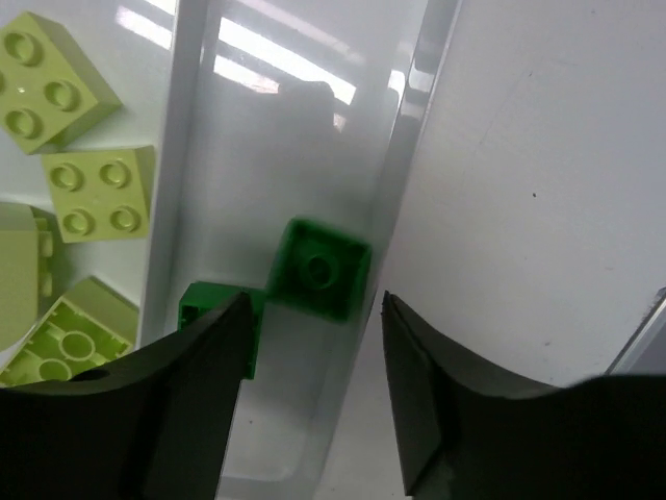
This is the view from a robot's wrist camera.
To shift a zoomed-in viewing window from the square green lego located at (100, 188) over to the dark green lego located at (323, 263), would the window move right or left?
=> right
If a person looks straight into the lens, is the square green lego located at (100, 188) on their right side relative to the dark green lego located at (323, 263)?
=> yes
